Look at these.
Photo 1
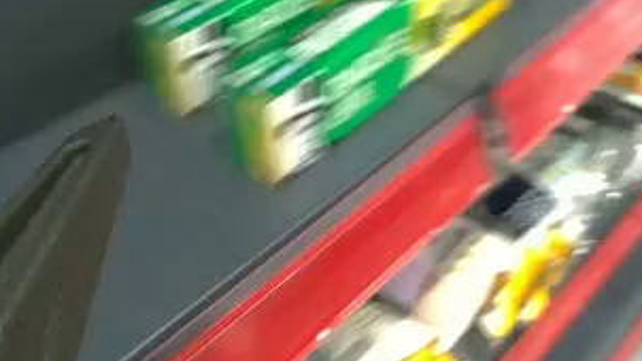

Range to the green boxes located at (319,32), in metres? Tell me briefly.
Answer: I'd estimate 0.313 m.
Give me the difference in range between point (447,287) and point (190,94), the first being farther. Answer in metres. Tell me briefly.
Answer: It's 0.351 m deeper.
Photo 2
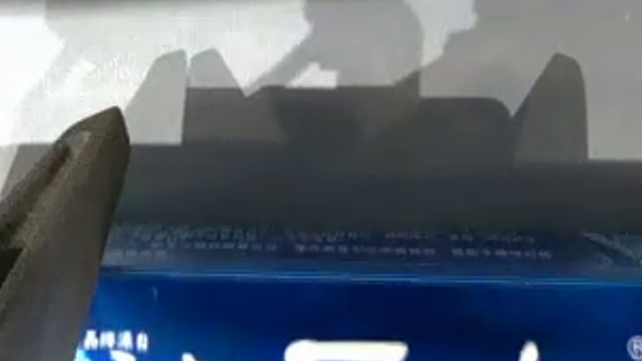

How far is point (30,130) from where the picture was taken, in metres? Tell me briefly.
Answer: 0.175 m or so.
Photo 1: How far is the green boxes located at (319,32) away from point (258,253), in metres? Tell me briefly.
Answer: Roughly 0.103 m.
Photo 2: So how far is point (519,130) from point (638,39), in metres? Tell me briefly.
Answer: roughly 0.034 m
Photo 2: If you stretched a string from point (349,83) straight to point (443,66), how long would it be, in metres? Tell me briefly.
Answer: Close to 0.022 m.
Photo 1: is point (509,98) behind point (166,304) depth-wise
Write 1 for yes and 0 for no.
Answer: 1
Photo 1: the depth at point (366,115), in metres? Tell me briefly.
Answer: Maybe 0.333 m.
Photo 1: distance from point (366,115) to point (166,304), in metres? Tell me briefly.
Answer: That's roughly 0.128 m.
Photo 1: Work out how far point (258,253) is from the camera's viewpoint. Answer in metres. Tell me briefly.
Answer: Somewhere near 0.284 m.
